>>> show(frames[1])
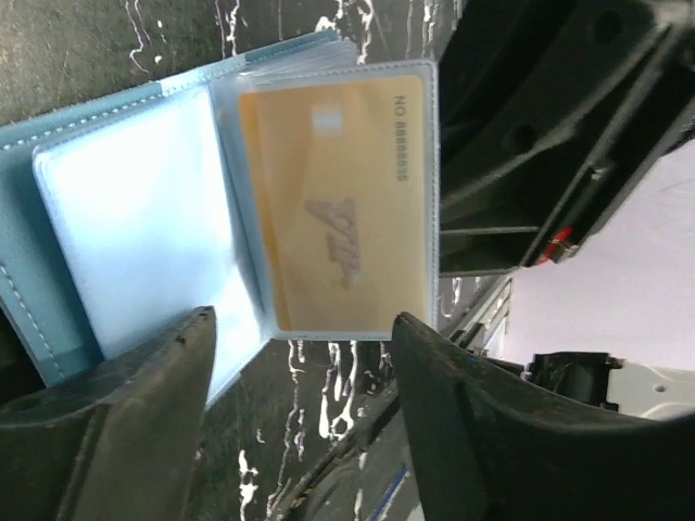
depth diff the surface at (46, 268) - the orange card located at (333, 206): -1.9 inches
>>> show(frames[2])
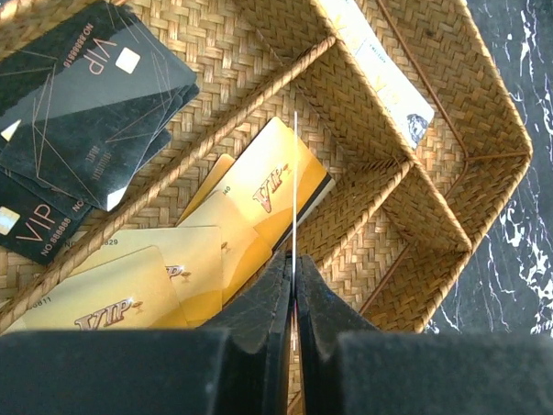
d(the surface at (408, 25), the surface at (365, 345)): 12.2 inches
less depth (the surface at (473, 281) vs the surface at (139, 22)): the surface at (139, 22)
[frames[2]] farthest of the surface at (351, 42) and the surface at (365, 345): the surface at (351, 42)
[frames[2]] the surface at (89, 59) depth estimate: 7.9 inches
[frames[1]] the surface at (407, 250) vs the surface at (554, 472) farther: the surface at (407, 250)
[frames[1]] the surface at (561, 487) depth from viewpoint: 2.2 inches
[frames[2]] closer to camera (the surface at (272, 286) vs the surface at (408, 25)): the surface at (272, 286)
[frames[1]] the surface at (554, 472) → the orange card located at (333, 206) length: 4.0 inches
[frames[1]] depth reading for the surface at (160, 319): 4.8 inches
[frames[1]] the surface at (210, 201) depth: 5.3 inches
